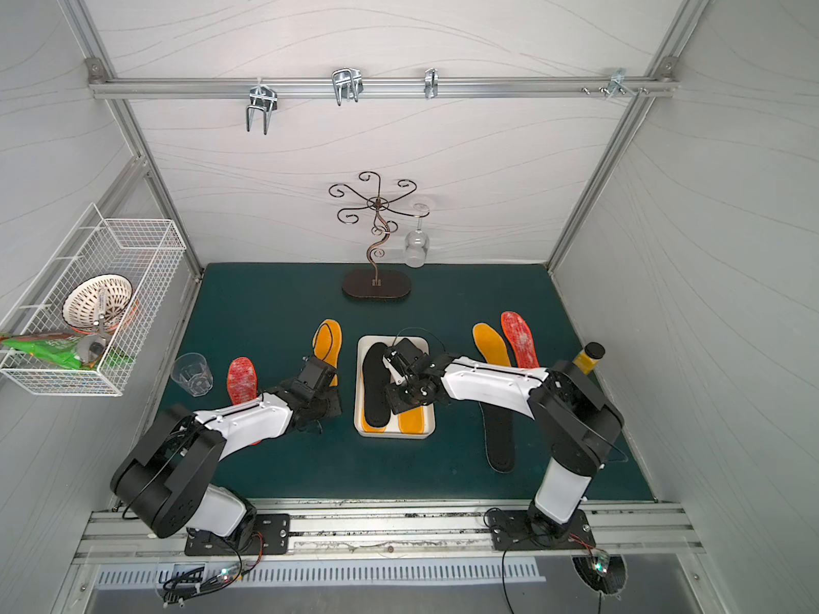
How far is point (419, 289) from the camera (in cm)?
118.3
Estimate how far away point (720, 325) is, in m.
0.695
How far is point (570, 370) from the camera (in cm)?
51.6
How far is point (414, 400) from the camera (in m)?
0.804
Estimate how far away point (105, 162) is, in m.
0.846
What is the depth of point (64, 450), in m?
0.705
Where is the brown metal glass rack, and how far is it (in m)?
(360, 285), 1.176 m
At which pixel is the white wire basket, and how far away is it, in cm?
(82, 323), 65.6 cm
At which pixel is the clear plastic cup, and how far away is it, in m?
(191, 370), 0.957 m
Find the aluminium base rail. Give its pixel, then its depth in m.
(466, 531), 0.769 m
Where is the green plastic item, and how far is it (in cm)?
(65, 349), 56.2 cm
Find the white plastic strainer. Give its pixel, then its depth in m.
(99, 302), 0.653 m
